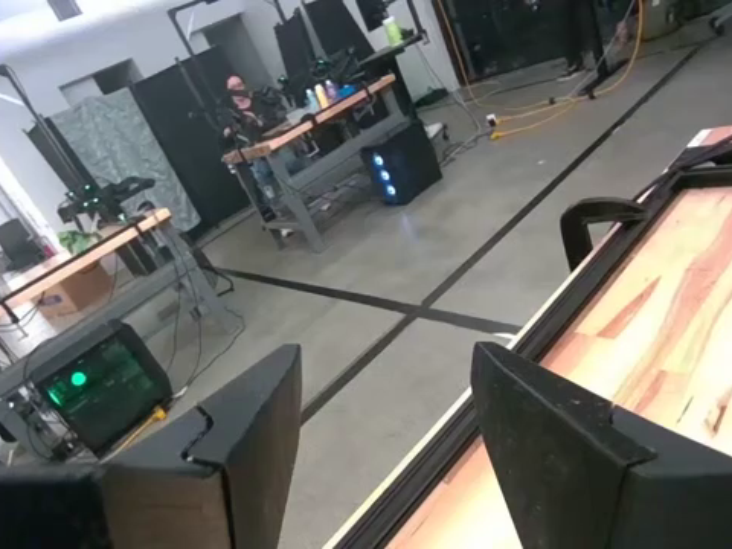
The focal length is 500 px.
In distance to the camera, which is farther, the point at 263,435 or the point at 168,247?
the point at 168,247

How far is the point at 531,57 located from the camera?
16.682 ft

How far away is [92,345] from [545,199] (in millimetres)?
2558

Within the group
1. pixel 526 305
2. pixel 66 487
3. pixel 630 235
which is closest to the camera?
pixel 66 487

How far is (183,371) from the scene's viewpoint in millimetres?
2815

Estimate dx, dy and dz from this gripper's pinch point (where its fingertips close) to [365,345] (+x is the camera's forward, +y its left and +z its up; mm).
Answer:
(2178, 12, -308)

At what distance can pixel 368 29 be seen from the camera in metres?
4.257

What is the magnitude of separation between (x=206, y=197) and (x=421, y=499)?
16.979 feet

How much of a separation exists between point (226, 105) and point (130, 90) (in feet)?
5.128

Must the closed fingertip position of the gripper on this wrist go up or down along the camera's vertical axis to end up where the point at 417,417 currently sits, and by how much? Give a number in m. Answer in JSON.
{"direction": "down", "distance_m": 0.483}

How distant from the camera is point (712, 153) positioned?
637 mm

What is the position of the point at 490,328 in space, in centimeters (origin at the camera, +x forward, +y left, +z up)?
(202.8, -50.4, -22.1)

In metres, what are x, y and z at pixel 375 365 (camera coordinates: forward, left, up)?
(2.119, -0.040, -0.389)

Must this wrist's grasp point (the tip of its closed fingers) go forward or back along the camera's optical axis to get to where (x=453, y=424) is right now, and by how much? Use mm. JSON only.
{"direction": "forward", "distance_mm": 316}

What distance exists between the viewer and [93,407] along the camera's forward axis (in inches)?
93.51

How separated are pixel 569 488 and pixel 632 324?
1.487ft

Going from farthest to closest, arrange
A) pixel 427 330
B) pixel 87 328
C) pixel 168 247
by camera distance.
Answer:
pixel 168 247 → pixel 87 328 → pixel 427 330

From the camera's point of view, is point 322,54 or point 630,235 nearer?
point 630,235

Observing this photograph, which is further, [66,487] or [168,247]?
[168,247]

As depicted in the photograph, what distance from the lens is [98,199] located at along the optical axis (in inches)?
107.08

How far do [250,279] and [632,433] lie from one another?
149.03 inches

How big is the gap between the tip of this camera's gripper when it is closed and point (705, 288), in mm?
472

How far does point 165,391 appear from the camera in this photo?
258.4cm

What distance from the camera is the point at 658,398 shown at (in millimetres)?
384

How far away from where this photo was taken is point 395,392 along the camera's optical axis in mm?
1913

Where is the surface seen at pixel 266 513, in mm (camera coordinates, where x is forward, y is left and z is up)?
(74, 15, -36)

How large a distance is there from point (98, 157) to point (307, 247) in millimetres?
2189
